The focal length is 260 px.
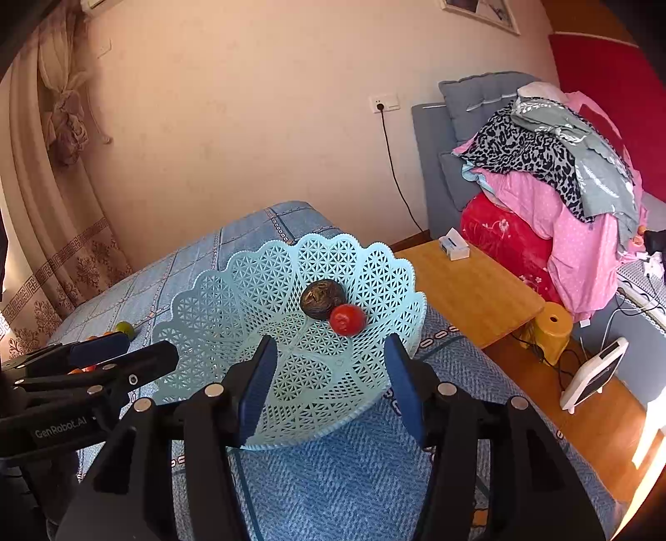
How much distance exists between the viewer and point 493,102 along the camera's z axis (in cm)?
100.1

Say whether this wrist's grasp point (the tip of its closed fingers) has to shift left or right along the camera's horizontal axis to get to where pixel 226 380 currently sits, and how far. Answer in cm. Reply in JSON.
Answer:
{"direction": "left", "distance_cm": 3.8}

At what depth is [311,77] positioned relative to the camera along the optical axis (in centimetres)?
94.8

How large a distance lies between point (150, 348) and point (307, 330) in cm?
13.8

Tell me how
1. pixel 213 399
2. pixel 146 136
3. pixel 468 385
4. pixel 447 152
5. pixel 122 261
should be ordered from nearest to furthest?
pixel 213 399
pixel 468 385
pixel 146 136
pixel 122 261
pixel 447 152

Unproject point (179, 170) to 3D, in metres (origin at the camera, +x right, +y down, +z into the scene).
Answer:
(-0.689, -0.474, 0.952)

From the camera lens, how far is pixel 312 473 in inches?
4.68

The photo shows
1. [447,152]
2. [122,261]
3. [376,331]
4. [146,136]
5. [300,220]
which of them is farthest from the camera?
[447,152]

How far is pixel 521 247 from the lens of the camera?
2.861 feet

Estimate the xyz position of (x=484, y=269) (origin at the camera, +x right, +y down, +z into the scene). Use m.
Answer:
(0.598, -0.022, 0.868)

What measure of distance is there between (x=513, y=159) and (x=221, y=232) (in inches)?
45.83

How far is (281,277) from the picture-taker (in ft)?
0.88

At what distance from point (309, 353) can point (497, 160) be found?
4.068 feet

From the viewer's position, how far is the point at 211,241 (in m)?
0.50

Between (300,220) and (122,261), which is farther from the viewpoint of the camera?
(122,261)

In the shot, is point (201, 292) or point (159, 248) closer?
point (201, 292)

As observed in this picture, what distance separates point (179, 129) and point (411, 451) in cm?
128.2

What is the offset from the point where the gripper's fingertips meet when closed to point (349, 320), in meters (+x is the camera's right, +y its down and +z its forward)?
(0.014, -0.001, 0.066)

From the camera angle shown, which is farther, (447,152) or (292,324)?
(447,152)

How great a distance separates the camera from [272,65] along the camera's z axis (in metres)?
0.86

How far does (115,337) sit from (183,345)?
0.06 meters

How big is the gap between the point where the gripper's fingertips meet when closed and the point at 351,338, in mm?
81

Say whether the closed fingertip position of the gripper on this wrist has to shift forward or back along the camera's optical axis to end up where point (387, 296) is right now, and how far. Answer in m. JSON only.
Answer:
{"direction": "forward", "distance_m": 0.073}

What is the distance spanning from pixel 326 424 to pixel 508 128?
56.30 inches

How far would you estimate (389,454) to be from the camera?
4.78 inches

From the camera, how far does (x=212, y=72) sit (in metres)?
0.79

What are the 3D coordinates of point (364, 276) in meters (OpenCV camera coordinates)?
(0.031, 0.002, 0.230)
